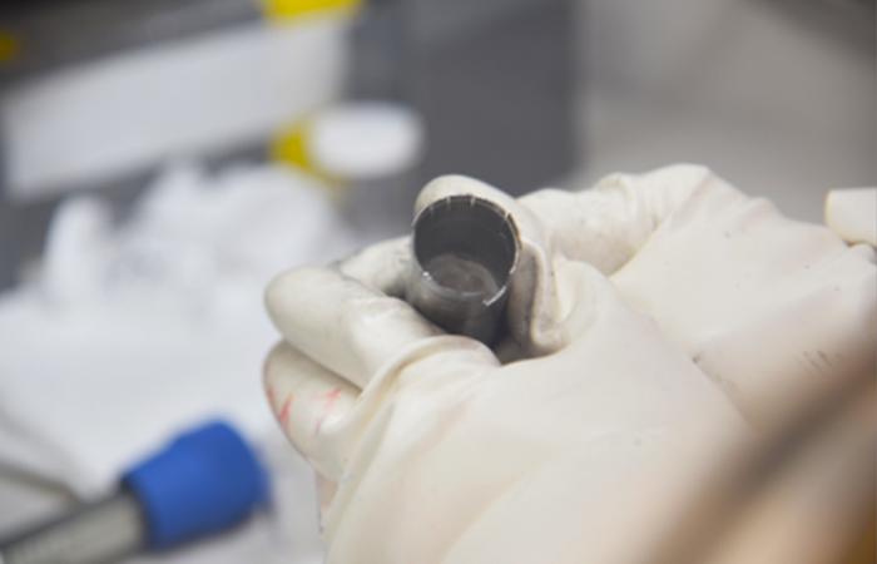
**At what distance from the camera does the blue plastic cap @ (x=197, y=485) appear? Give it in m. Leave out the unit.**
0.602

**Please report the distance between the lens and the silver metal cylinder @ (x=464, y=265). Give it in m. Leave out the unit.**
0.376

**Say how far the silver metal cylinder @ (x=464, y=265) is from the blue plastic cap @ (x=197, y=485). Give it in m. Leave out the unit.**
0.251

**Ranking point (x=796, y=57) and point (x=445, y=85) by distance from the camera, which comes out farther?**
point (x=445, y=85)

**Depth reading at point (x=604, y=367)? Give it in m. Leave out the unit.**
0.371

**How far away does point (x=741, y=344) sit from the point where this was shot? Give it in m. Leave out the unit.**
0.386

